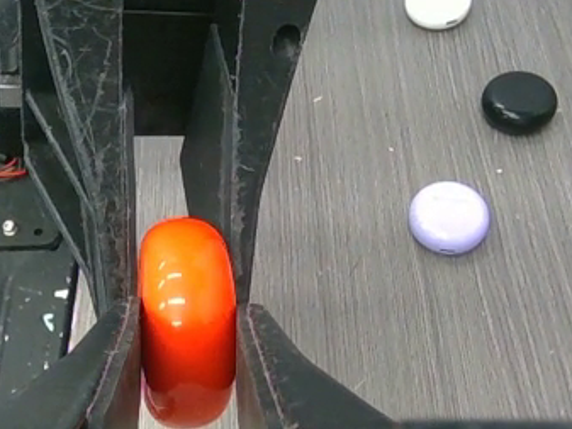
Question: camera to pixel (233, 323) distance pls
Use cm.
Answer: 14

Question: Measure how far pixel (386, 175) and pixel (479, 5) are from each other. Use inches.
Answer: 7

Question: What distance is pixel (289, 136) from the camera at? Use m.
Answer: 0.49

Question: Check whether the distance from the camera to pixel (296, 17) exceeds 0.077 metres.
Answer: Yes

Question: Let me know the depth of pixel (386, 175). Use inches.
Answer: 19

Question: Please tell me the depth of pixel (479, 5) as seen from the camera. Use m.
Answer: 0.55

